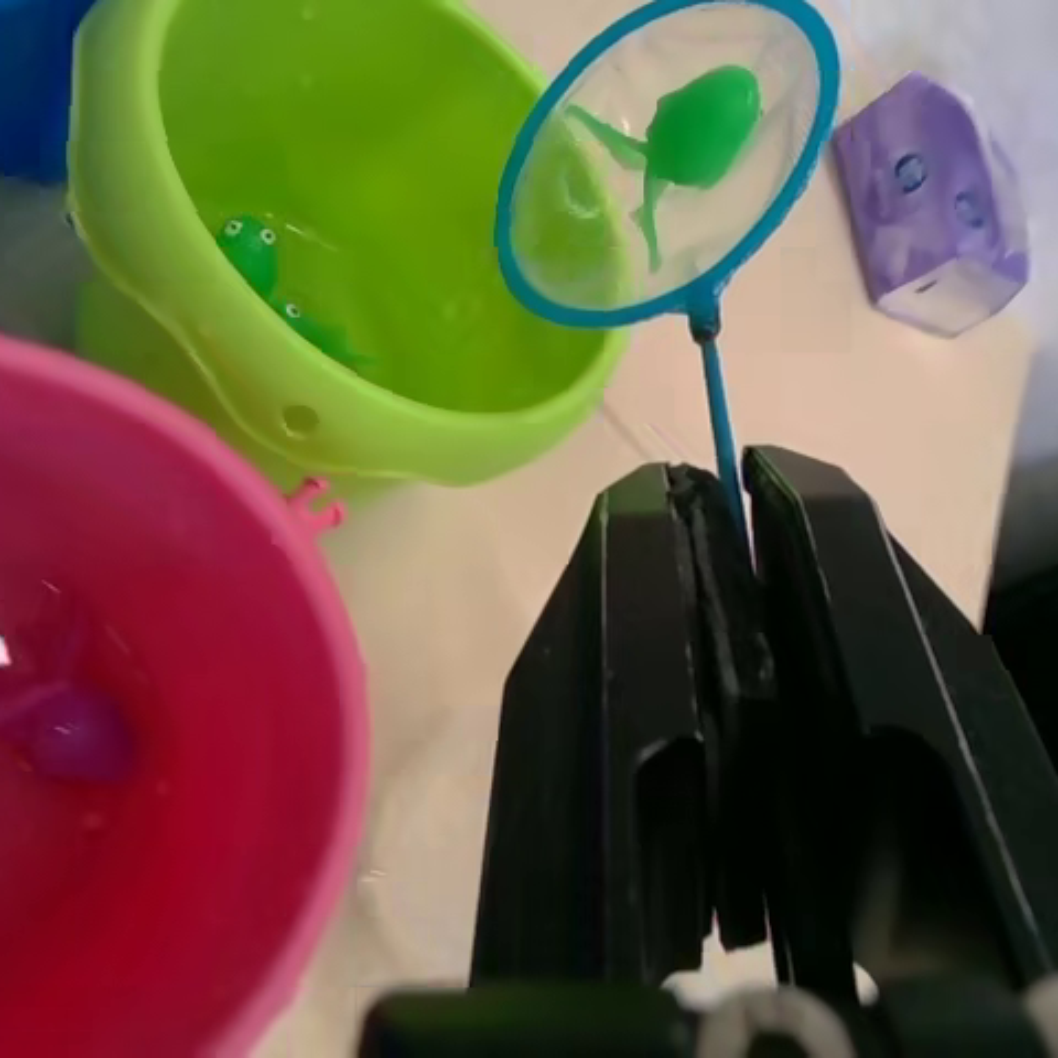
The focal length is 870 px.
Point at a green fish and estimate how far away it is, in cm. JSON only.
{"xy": [245, 241], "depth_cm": 19.5}
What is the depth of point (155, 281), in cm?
14.3
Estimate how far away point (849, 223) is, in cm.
54.7
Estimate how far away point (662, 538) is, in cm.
7.3
